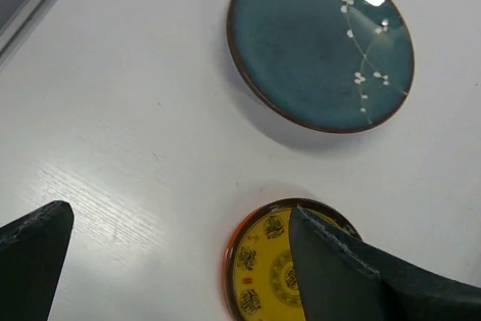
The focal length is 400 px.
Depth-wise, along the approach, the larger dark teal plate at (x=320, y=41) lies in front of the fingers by 12.2 in.
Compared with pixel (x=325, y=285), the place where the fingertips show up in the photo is higher.
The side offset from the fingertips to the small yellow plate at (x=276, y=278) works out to 3.4 in to the right.
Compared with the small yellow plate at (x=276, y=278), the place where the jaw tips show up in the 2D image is higher.
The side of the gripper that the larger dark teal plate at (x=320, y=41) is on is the right.
